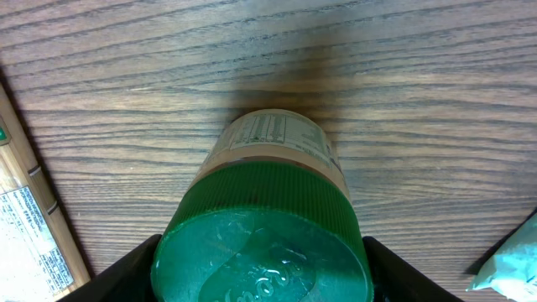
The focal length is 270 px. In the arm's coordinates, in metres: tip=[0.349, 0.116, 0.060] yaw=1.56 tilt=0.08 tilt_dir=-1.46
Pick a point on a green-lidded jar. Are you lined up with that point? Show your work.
Green-lidded jar: at (262, 243)
Spot straight below the gripper: (265, 249)
Offset right in the image ≈ 0.001 m
Offset up in the image ≈ 0.019 m
Image right, in the arm's axes = (cos(yaw), sin(yaw)) = (cos(1.56), sin(1.56)) = (0.011, 1.000)
Image up, in the arm's axes = (-sin(yaw), cos(yaw)) = (-1.000, 0.011)
Move = offset right × image right + offset up × image up = 0.001 × (0.011, 1.000) + 0.019 × (-1.000, 0.011) = (-0.019, 0.001) m
Goal = tip + move = (0.349, 0.116) + (-0.019, 0.001) = (0.330, 0.117) m
Distance to move = √((-0.019)² + 0.001²) = 0.019 m
Lined up (within 0.02 m)? 0.019 < 0.02, so yes
